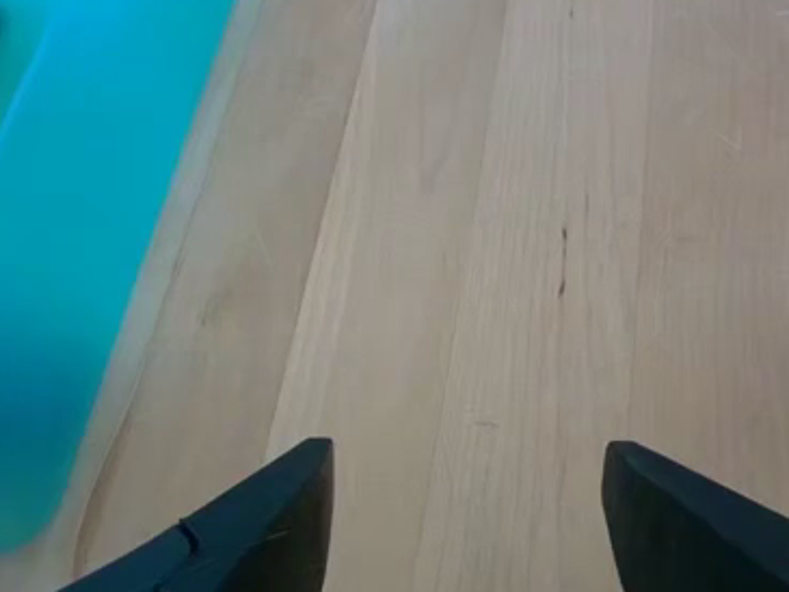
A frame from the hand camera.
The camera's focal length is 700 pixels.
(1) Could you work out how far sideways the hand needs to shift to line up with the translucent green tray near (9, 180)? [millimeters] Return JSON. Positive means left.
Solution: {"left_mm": 105}
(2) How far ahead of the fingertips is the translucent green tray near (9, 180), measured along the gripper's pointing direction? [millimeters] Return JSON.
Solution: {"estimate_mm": 74}
